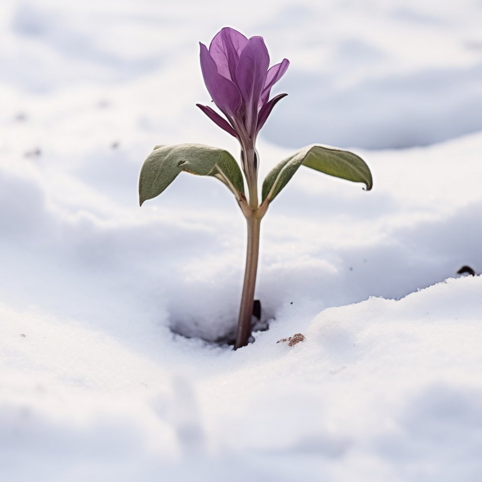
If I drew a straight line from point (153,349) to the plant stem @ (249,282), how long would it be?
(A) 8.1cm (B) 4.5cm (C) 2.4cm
B

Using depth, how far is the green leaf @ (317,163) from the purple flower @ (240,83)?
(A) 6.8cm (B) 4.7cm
B

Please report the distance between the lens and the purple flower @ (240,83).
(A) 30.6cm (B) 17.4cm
A

